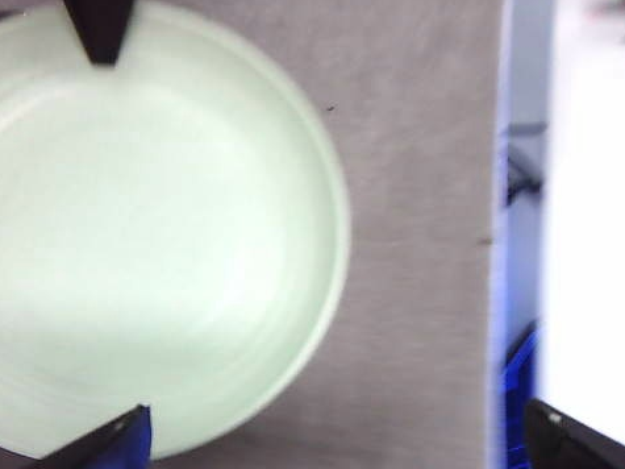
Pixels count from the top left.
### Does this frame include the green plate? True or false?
True.

